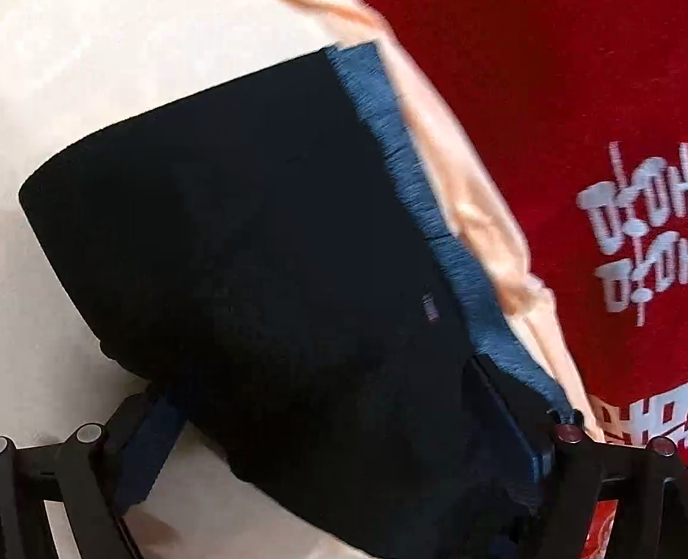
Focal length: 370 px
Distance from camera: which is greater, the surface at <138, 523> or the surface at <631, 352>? The surface at <631, 352>.
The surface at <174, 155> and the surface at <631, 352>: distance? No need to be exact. 469 mm.
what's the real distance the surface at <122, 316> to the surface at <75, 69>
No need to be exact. 98 mm.
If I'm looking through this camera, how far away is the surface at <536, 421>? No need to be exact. 74 mm.
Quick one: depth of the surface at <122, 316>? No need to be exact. 100 mm.
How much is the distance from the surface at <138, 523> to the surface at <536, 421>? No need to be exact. 137 mm.
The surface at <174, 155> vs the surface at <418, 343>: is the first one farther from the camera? Nope.
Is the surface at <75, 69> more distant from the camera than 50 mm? Yep.
